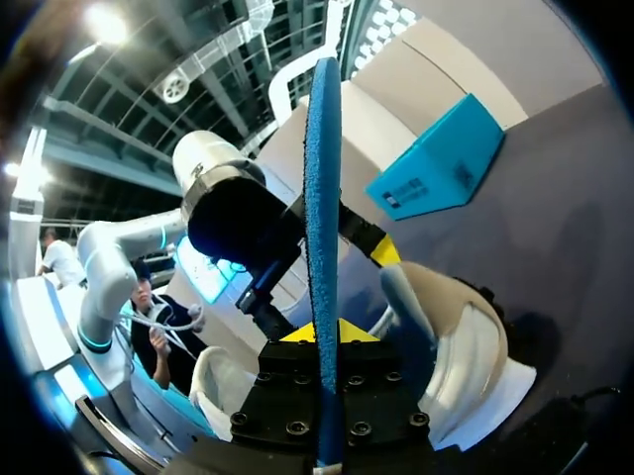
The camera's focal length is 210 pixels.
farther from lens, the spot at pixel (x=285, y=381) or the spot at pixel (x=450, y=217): spot at pixel (x=450, y=217)
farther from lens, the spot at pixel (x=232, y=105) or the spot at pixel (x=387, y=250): spot at pixel (x=232, y=105)
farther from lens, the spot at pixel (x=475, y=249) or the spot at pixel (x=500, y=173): spot at pixel (x=500, y=173)
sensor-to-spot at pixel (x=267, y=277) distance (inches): 7.0
